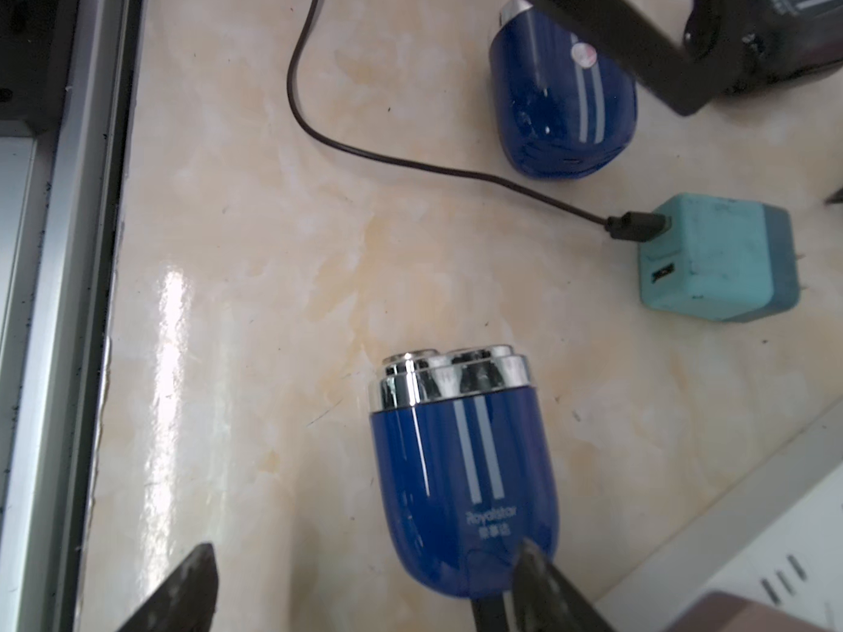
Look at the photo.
Work out how far left or right the blue shaver located at (x=460, y=442) is from the claw.
[1] right: 2.8 cm [2] left: 2.8 cm
-> [1]
How should I move, left or right, to get my gripper in line with the white power strip?
[1] right [2] left
-> [1]
Find the gripper-frame vertical offset from the pointing axis to the teal charger located at (x=719, y=268).
[1] up: 4.3 cm [2] down: 4.3 cm
-> [1]
